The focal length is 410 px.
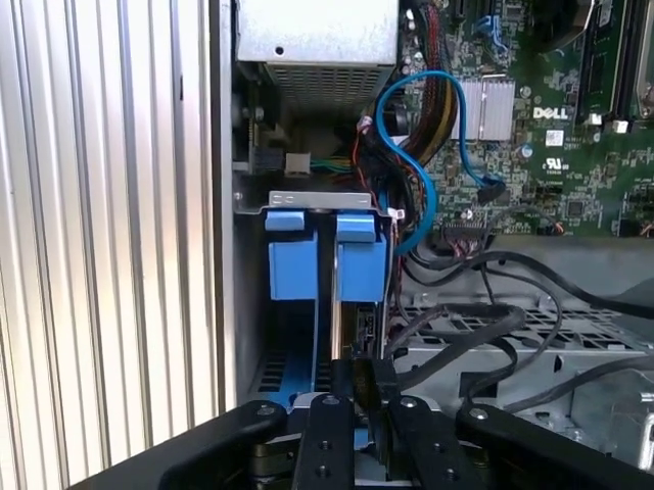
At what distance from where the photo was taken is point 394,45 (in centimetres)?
15.7

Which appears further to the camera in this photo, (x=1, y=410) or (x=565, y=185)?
(x=1, y=410)

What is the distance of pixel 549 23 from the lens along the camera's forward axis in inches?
9.75

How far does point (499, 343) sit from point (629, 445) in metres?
0.08

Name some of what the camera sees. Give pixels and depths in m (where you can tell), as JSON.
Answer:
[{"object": "green motherboard", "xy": [572, 123], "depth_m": 0.299}, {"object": "perforated grey cage", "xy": [530, 342], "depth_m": 0.255}, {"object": "blue cable", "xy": [463, 133]}]

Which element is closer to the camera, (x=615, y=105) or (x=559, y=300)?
(x=615, y=105)

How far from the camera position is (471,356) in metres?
0.25

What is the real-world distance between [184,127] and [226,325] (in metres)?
0.21

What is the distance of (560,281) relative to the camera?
318 mm

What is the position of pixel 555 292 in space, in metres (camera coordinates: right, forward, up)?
(0.185, 0.327, -0.035)

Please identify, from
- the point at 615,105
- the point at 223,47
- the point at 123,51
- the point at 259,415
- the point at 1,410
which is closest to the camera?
the point at 259,415

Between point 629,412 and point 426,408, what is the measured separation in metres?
0.15

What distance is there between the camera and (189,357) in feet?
1.16

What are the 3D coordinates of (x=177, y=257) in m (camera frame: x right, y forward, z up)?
(-0.127, 0.339, -0.007)

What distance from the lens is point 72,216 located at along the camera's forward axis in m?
0.33

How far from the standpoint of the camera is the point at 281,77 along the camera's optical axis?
0.18 m

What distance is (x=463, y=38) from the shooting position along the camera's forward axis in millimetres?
288

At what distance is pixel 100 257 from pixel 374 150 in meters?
0.25
